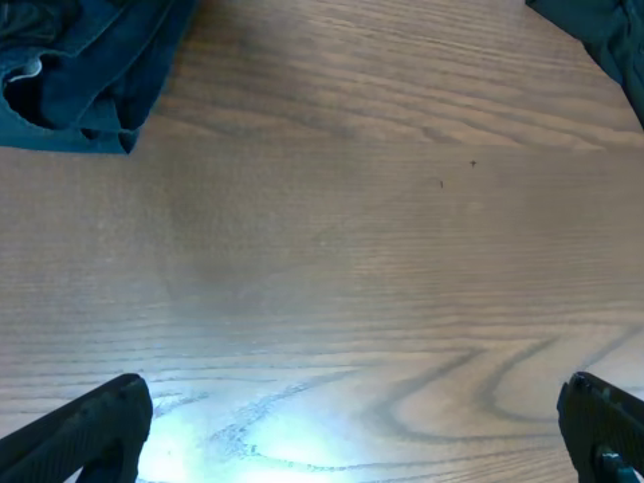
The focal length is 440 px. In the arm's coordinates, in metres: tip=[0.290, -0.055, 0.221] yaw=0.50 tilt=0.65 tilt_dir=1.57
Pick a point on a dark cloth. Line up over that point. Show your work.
Dark cloth: pixel (46, 81)
Going straight down, the gripper lands at: (243, 318)
Offset right in the image: about -0.111 m
Offset up in the image: about 0.124 m
Image right, in the arm's axes = (cos(yaw), sin(yaw)) = (cos(0.50), sin(0.50)) = (0.878, 0.479)
Image up, in the arm's axes = (-sin(yaw), cos(yaw)) = (-0.479, 0.878)
Move = offset right * image right + offset up * image up = -0.111 * (0.878, 0.479) + 0.124 * (-0.479, 0.878) = (-0.157, 0.056) m
Target = tip + move = (0.290, -0.055) + (-0.157, 0.056) = (0.133, 0.001) m
Length of the move = sqrt((-0.157)^2 + 0.056^2) = 0.167 m
Lined up to begin with (within 0.02 m)? 0.167 >= 0.02, so no
